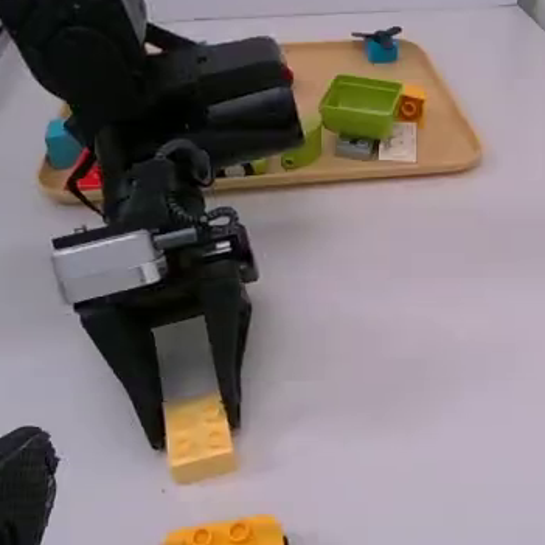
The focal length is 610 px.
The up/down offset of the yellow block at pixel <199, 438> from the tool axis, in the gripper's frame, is 155 millimetres down.
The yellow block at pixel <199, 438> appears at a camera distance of 309 millimetres.
